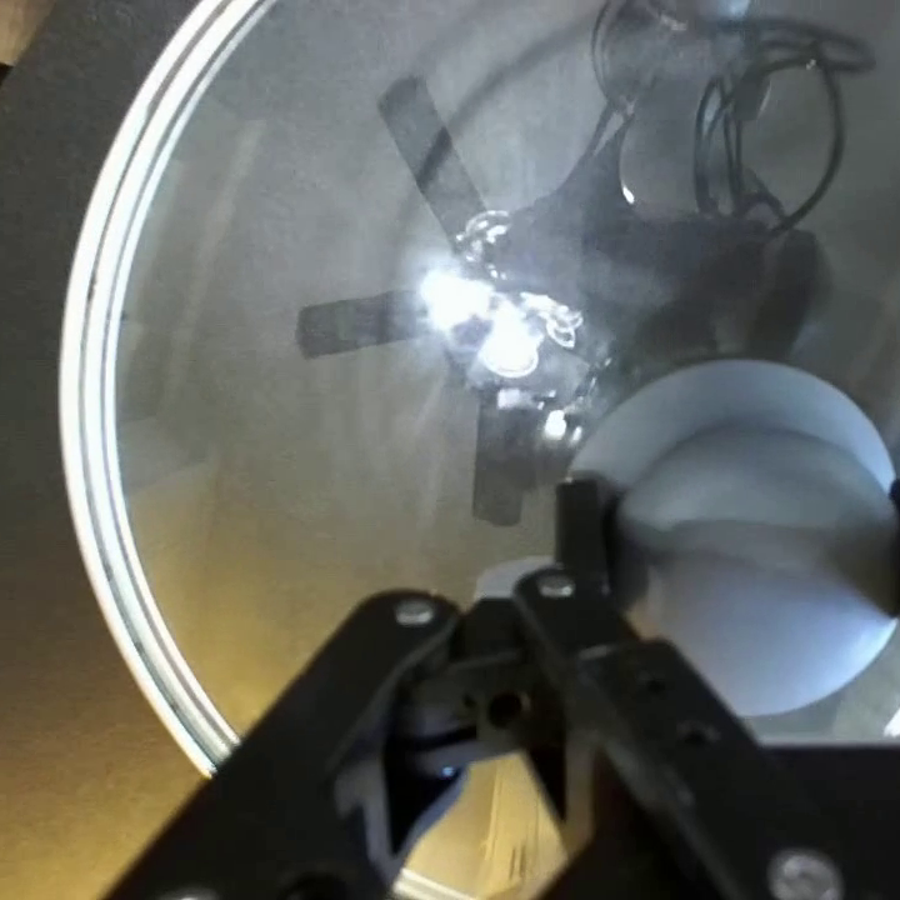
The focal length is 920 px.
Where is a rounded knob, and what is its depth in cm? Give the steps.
Pixel: (764, 625)
Edge pixels: (667, 456), (871, 660)
Apparent size = sqrt((871 - 667)**2 + (660 - 456)**2) = 288 px
Physical size ~ 4.7 cm
Depth = focal length * physical size / apparent size = 920 * 4.7 / 288 = 15.0 cm
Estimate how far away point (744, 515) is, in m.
0.144
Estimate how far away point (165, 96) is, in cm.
17.5
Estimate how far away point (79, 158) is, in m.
0.322
